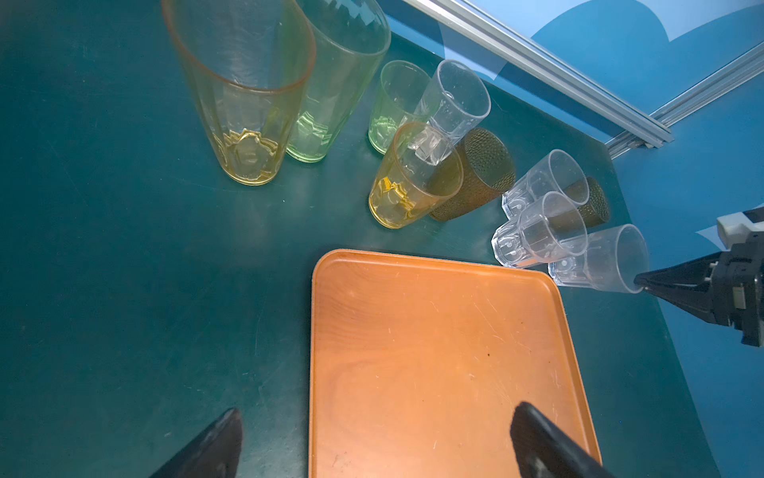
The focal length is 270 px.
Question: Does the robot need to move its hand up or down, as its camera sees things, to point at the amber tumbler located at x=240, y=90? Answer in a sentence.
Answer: It has to go up to point at the amber tumbler located at x=240, y=90.

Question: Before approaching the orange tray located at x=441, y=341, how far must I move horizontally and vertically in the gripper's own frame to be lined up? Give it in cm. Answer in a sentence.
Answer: In gripper coordinates, pointing the fingers straight at the orange tray located at x=441, y=341 calls for a shift of 7.9 cm to the right and 12.9 cm down.

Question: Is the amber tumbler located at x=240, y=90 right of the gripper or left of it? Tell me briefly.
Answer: Left, no doubt.

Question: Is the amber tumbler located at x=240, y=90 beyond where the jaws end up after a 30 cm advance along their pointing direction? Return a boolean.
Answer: False

